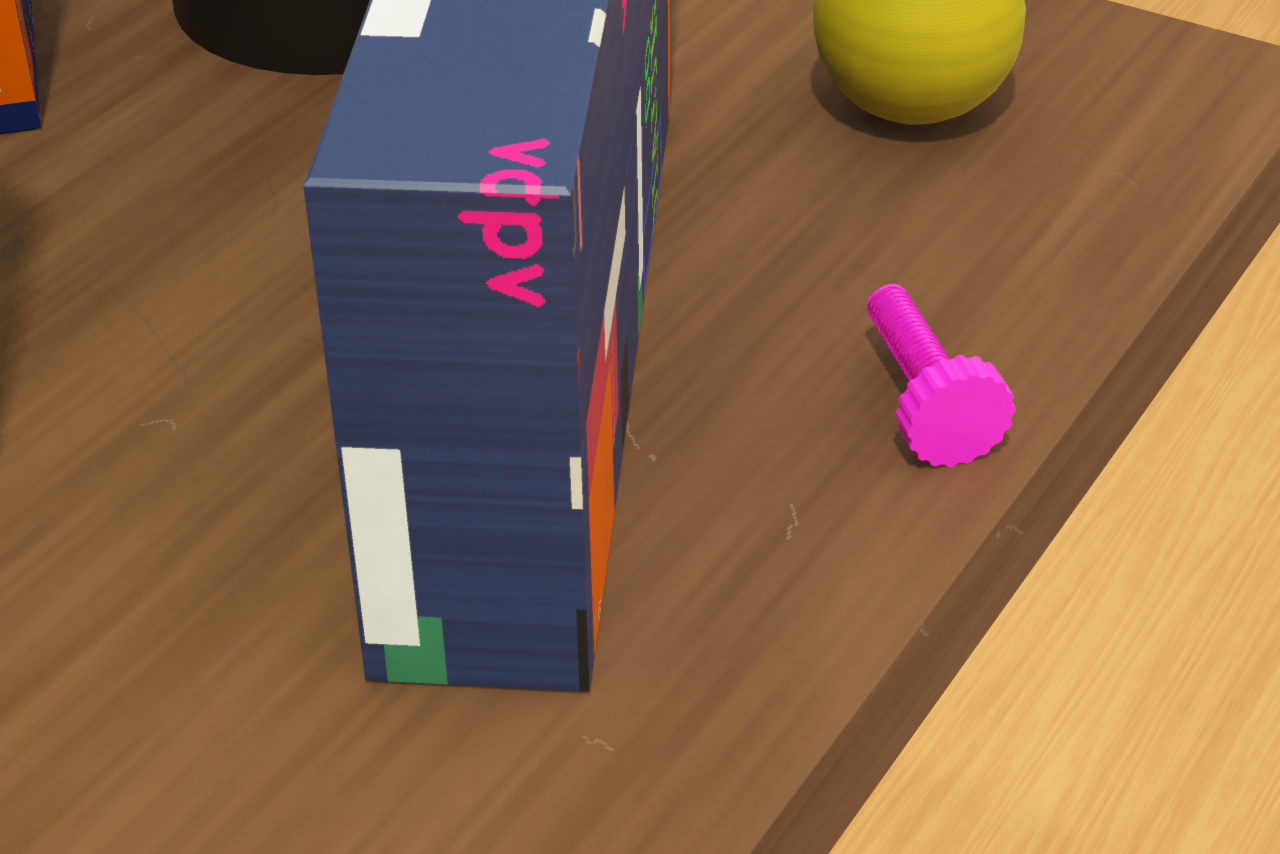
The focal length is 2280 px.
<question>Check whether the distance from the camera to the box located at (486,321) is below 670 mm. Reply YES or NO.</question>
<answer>YES.</answer>
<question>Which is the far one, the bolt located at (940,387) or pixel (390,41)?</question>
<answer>The bolt located at (940,387).</answer>
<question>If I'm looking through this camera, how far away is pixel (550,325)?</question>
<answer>302 mm.</answer>
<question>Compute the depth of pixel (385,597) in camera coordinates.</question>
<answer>336 mm.</answer>
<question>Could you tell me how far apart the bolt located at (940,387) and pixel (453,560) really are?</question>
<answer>92 mm.</answer>
